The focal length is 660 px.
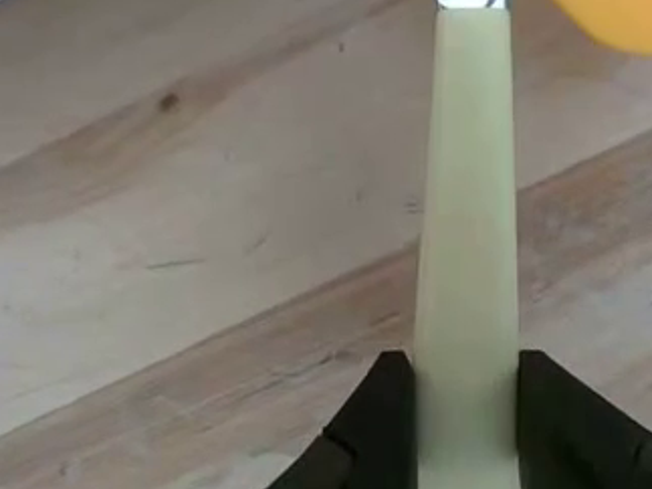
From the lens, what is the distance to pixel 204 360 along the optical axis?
13.8 cm

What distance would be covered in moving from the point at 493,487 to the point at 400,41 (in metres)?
0.079

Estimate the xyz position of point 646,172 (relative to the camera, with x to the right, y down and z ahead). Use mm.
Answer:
(64, -14, 123)

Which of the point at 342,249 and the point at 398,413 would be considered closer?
the point at 398,413

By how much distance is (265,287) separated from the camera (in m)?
0.134

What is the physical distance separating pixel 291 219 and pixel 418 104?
33 mm

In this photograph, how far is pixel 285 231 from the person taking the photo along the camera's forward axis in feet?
0.430

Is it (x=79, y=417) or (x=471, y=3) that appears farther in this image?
(x=79, y=417)

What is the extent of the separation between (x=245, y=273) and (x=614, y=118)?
7.9cm

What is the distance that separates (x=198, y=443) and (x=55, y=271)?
0.151 ft

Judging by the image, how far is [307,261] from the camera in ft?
0.434

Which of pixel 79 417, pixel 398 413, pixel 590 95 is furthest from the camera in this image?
pixel 79 417

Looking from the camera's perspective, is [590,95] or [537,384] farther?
[590,95]

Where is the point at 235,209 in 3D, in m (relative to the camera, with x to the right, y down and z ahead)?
(-0.017, -0.007, 0.131)

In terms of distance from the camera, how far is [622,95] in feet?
0.395

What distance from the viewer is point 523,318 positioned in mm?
132

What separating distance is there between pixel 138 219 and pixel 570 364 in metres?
0.093

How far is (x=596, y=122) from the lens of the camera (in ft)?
0.399

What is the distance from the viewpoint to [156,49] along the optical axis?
12.5 centimetres

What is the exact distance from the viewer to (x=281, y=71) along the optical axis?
0.124 meters

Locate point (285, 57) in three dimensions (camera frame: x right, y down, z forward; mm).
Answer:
(-7, -34, 123)

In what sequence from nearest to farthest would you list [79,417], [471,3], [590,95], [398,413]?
[398,413] < [471,3] < [590,95] < [79,417]

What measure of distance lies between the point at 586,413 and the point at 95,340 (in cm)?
10.0
